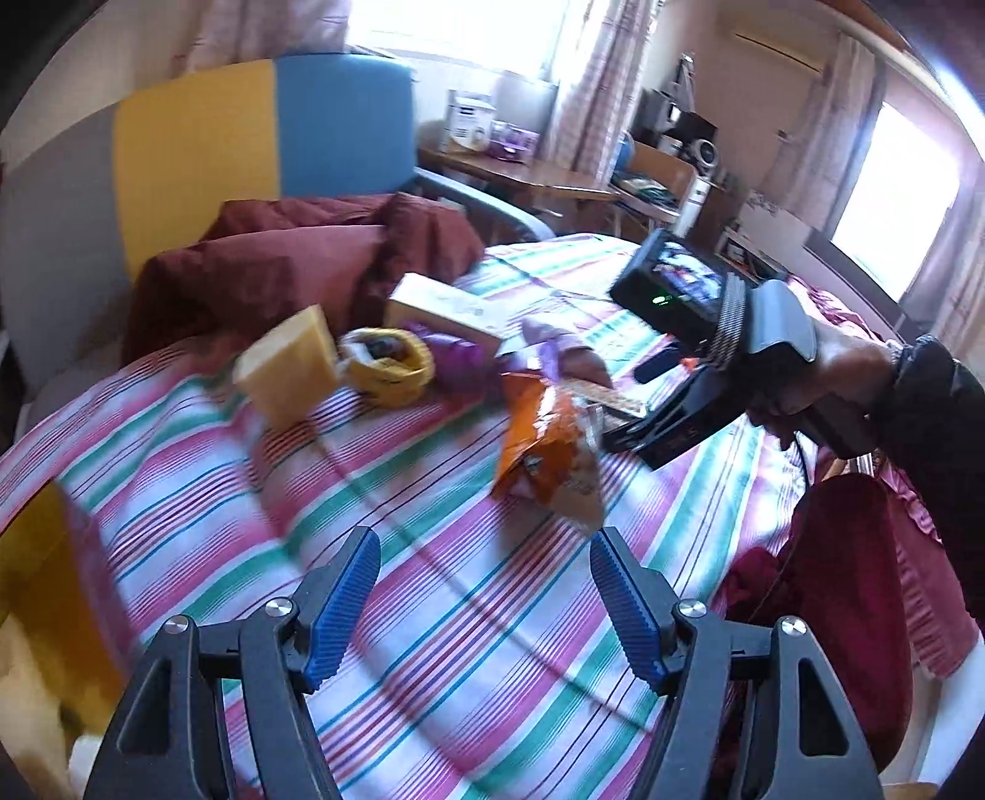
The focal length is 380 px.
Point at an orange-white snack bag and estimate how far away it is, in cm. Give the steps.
Pixel: (548, 462)
Edges: (504, 447), (597, 456)
Apparent span = √((597 − 504)² + (456 − 447)²) = 93 px
Real span ≈ 5.8 cm
Distance from the camera = focal length × real span / apparent span = 380 × 5.8 / 93 = 23.7 cm
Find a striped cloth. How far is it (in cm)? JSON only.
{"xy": [484, 676], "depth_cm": 17.2}
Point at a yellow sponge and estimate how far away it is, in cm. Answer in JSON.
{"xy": [285, 373], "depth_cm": 22.2}
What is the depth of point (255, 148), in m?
0.530
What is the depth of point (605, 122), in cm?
117.5
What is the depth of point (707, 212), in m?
2.087
